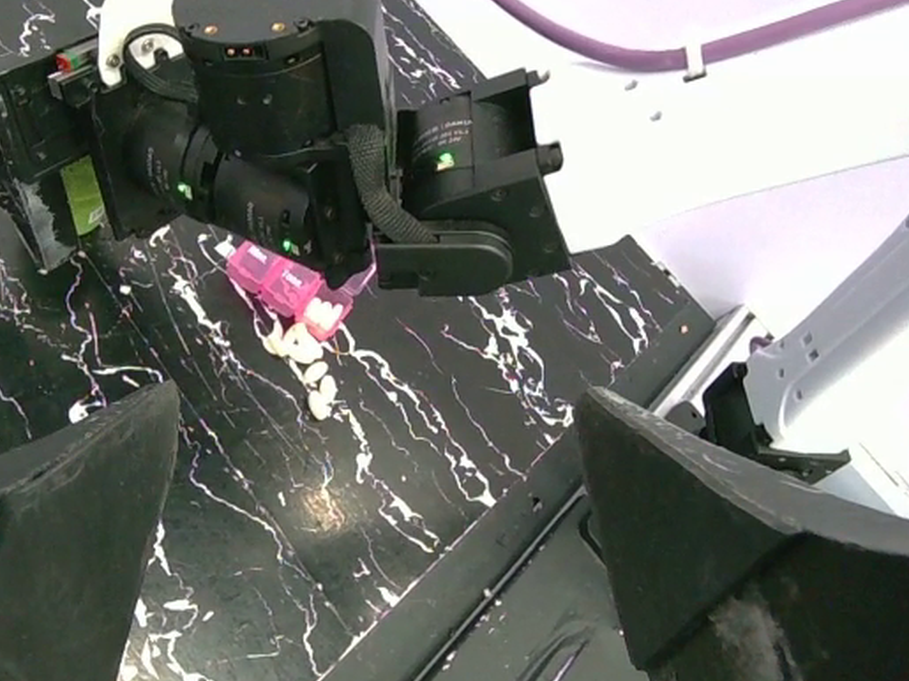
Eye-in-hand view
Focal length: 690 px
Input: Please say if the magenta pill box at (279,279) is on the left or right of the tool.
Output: Easy: left.
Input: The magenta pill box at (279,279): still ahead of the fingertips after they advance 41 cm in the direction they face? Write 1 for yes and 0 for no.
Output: 0
